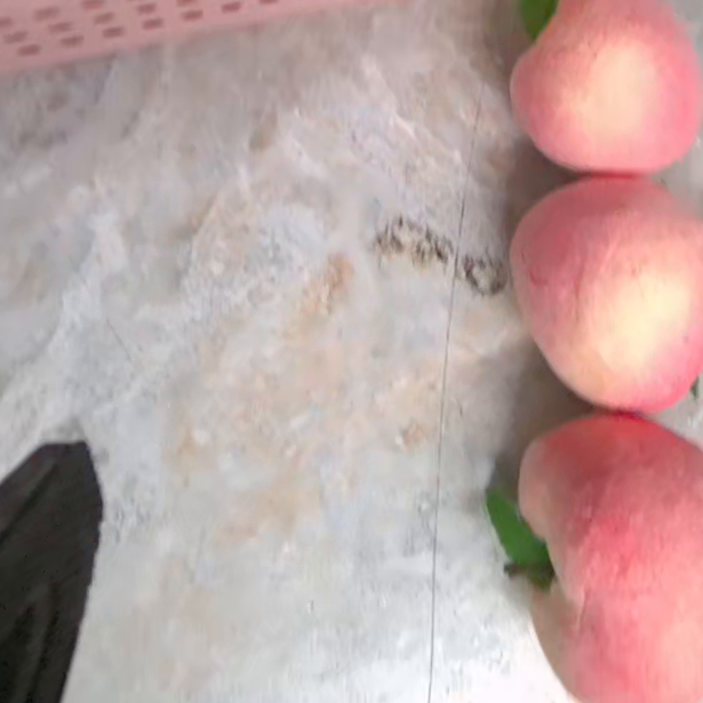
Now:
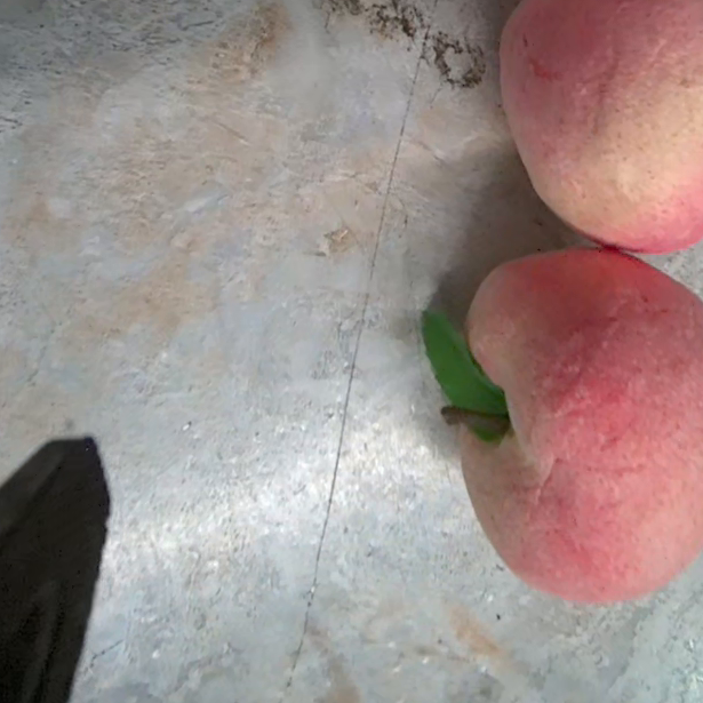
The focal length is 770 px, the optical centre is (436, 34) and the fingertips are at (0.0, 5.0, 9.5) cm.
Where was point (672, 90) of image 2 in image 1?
[626, 281]
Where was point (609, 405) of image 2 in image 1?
[616, 538]
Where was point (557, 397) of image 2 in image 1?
[577, 537]
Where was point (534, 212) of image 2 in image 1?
[563, 389]
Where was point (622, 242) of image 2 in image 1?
[623, 406]
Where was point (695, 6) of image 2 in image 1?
[635, 213]
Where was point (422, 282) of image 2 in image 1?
[481, 462]
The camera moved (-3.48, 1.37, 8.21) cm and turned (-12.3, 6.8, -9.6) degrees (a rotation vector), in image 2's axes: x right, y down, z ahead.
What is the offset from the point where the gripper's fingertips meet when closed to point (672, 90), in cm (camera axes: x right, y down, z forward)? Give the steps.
Match in image 1: (626, 281)
Lens distortion: small
Without the rotation = (626, 281) rotated by (12.3, -6.8, 9.6) degrees = (498, 124)
Disparity in x = 498 - 672 = -174 px
Pixels from centre = 498 - 436 = 62 px
Depth = (focal length × move right - pixels from centre × move ahead) / disparity = (770 × (-3.48) - 62 × 8.21) / (-174) = (-2679.6 - 509.02) / (-174) = -3188.62 / (-174) = 18.3 cm
Right of the camera = (x - centre x) × depth / focal length = (672 - 436) × 18.3 / 770 = 5.6 cm
Down from the camera = (y - centre y) × depth / focal length = (90 - 34) × 18.3 / 770 = 1.3 cm
Offset = (right, down, depth) - fingertips = (5.6, 1.3, 18.3) - (0.0, 5.0, 9.5) = (5.6, -3.7, 8.8) cm
Between the fingers? no
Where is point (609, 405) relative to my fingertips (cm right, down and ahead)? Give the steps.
Match in image 1: (616, 538)
Lens distortion: small
Without the rotation = (616, 538) rotated by (12.3, -6.8, 9.6) degrees = (445, 336)
Disparity in x = 445 - 609 = -164 px
Pixels from centre = 445 - 436 = 9 px
Depth = (focal length × move right - pixels from centre × move ahead) / disparity = (770 × (-3.48) - 9 × 8.21) / (-164) = (-2679.6 - 73.89) / (-164) = -2753.49 / (-164) = 16.8 cm
Right of the camera ≈ 3.8 cm
Down from the camera ≈ 7.6 cm
Offset = (right, down, depth) - fingertips = (3.8, 7.6, 16.8) - (0.0, 5.0, 9.5) = (3.8, 2.6, 7.3) cm
Between the fingers? no
